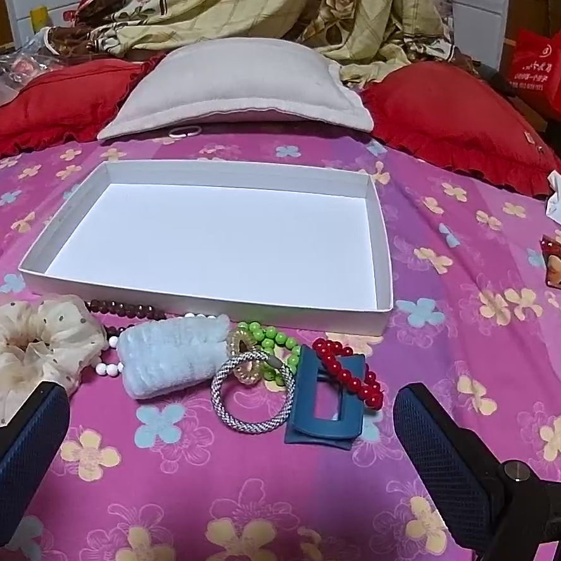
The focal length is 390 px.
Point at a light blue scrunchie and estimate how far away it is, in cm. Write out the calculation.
Pixel: (172, 356)
Edge pixels: (121, 368), (235, 334)
Apparent size = √((235 - 121)² + (368 - 334)²) = 119 px
Physical size ≈ 8.3 cm
Distance from the camera = focal length · physical size / apparent size = 390 · 8.3 / 119 = 27.2 cm
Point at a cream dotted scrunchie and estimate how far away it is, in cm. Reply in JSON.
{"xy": [32, 342], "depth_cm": 28.4}
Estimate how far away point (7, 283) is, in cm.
37.1
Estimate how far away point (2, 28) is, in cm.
105.7
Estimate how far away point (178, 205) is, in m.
0.444
